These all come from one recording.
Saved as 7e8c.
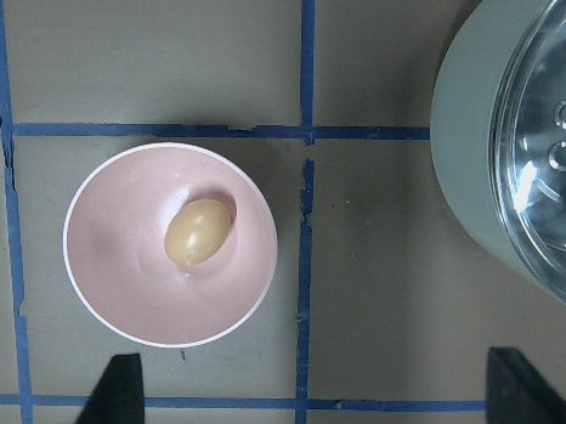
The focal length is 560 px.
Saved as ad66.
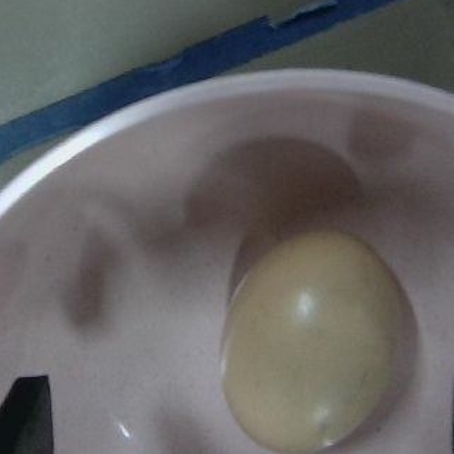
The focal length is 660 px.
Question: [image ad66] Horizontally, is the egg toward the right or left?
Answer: right

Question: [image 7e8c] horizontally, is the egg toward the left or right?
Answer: left

